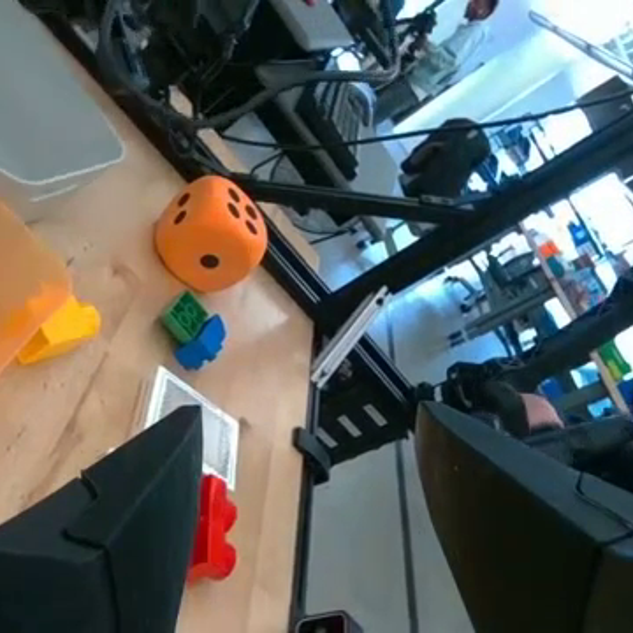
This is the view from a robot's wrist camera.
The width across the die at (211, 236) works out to 10.0 cm.
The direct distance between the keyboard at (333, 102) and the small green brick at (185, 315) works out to 68.9 cm.
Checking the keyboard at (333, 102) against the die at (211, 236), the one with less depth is the die.
